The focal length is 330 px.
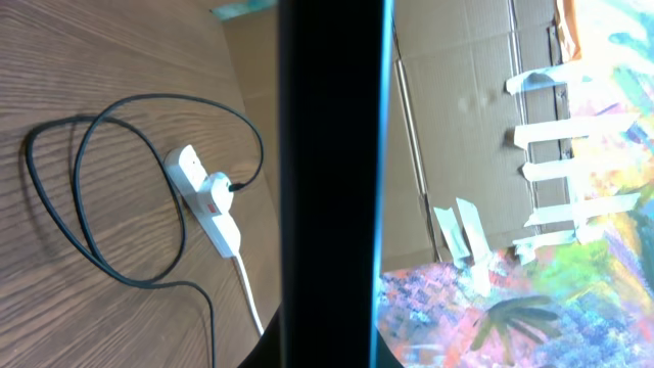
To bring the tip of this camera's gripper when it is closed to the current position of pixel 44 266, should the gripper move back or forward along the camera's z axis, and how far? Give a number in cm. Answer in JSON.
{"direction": "forward", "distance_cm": 16.8}

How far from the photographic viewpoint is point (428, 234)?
100.0 centimetres

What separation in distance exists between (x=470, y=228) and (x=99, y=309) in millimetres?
941

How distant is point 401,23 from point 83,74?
75.6 centimetres

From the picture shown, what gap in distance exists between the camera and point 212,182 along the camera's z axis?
496 millimetres

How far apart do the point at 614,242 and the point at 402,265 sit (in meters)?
0.65

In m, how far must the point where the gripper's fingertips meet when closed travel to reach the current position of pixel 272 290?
0.73

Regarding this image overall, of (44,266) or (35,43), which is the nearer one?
(44,266)

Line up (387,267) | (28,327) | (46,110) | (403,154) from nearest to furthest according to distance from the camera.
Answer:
(28,327) < (46,110) < (403,154) < (387,267)

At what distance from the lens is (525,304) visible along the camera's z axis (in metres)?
1.05

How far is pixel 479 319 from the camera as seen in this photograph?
1.06m

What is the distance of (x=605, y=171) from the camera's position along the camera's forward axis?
950 millimetres

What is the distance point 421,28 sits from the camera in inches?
34.39

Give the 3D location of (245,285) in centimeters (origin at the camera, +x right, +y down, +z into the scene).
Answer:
(-15.6, 19.1, 62.8)

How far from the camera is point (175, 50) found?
577 mm

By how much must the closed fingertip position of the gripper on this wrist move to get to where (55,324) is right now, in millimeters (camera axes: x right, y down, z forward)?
(-215, 77, 165)

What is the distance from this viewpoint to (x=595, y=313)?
1052mm

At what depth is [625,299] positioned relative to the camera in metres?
1.04

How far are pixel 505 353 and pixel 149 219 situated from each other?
1182 millimetres

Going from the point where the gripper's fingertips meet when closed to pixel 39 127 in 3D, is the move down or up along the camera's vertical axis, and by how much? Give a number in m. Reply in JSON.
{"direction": "up", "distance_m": 0.084}

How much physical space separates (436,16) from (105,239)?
0.89 m

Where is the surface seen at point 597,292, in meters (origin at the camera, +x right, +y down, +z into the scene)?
(0.850, 0.341, 1.037)

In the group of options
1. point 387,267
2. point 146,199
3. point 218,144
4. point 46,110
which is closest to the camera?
point 46,110

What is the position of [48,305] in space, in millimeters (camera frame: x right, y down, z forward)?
(-220, 95, 259)

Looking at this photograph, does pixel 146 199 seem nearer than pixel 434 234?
Yes

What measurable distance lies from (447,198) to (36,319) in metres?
0.93

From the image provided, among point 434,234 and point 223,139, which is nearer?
point 223,139
